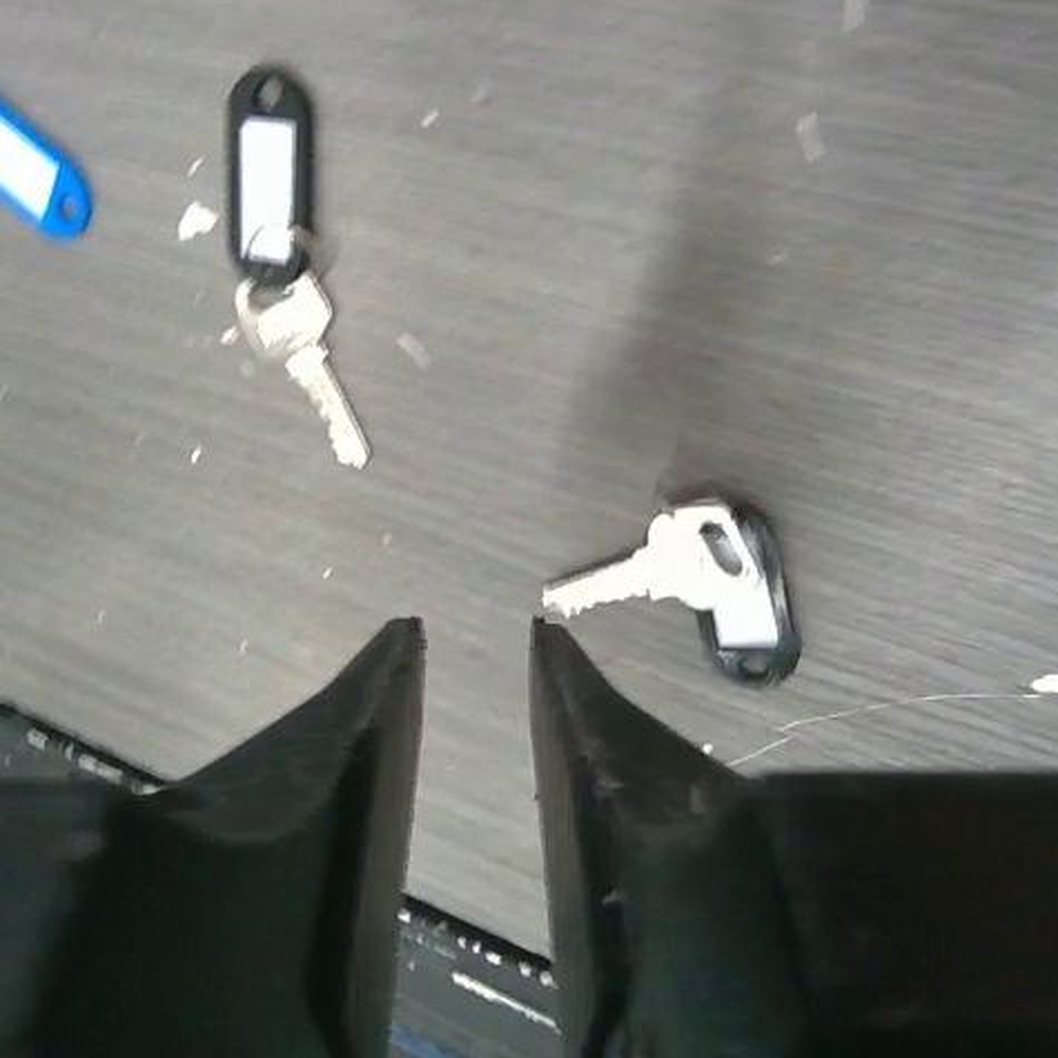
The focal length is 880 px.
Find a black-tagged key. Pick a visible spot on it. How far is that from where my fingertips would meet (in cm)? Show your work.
Where the fingertips would meet: at (474, 640), depth ≈ 14.9 cm
Black-tagged key: at (268, 108), depth ≈ 19.5 cm
Ahead = object depth − fingertip depth = 19.5 − 14.9 = 4.6 cm
Right of the fingertips ≈ -4.7 cm
Down from the fingertips ≈ -11.4 cm
Straight-line distance = √(ahead² + right² + down²) = √(4.6² + (-4.7)² + (-11.4)²) = 13.2 cm
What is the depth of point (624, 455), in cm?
19.8
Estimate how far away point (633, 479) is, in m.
0.199
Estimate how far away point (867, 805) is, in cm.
3.4
